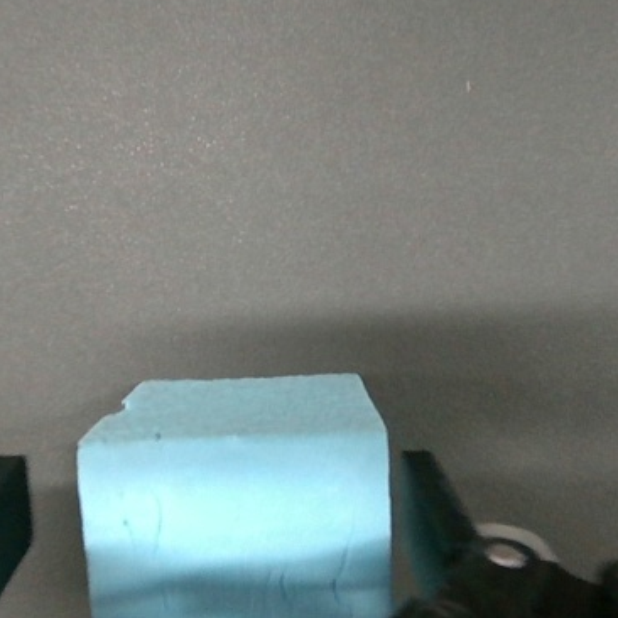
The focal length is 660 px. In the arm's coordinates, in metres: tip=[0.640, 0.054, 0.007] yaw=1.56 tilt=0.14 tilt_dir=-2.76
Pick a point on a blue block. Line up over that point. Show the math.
Blue block: pixel (233, 505)
Where the gripper would land: (217, 497)
Offset right in the image ≈ 0.009 m
Offset up in the image ≈ 0.014 m
Image right, in the arm's axes = (cos(yaw), sin(yaw)) = (cos(1.56), sin(1.56)) = (0.011, 1.000)
Image up, in the arm's axes = (-sin(yaw), cos(yaw)) = (-1.000, 0.011)
Move = offset right × image right + offset up × image up = 0.009 × (0.011, 1.000) + 0.014 × (-1.000, 0.011) = (-0.014, 0.009) m
New position = tip + move = (0.640, 0.054) + (-0.014, 0.009) = (0.626, 0.063) m
Distance to move = √((-0.014)² + 0.009²) = 0.017 m
Lined up before the move (within 0.02 m)? 0.017 < 0.02, so yes
